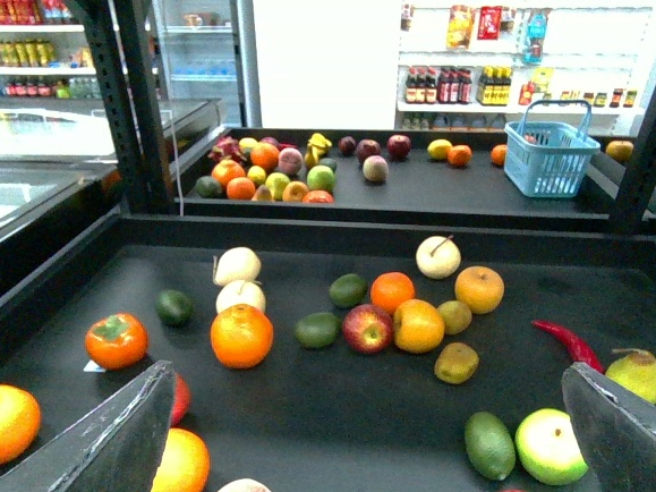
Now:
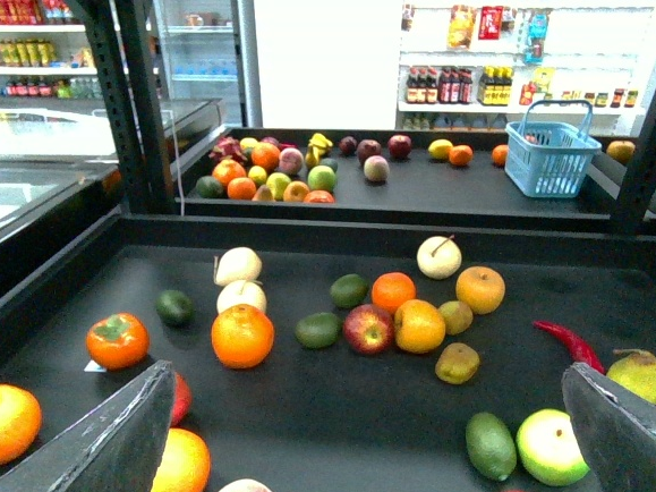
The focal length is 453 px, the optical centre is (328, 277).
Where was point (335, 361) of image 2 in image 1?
[335, 360]
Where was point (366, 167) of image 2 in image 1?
[365, 167]
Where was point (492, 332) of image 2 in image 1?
[491, 332]
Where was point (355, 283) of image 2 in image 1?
[354, 283]
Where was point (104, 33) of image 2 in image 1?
[103, 33]
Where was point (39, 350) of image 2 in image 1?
[38, 350]
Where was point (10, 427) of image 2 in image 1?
[9, 428]
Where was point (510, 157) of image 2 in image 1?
[509, 156]
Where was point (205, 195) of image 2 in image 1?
[205, 195]
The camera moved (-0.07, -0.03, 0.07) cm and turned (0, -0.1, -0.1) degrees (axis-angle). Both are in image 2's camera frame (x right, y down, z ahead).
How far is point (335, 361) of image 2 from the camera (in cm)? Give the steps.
In image 1: (335, 360)
Lens distortion: small
With the camera's turn undone = (335, 360) rotated by (0, 0.1, 0.1) degrees = (336, 360)
Disparity in x = 336 - 335 = 1 px, too small to triangulate
Depth: about 72.4 cm
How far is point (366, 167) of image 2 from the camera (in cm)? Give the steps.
In image 1: (365, 167)
Lens distortion: small
With the camera's turn undone = (365, 167) rotated by (0, 0.1, 0.1) degrees = (366, 167)
Disparity in x = 366 - 366 = 0 px, too small to triangulate
Depth: about 148.7 cm
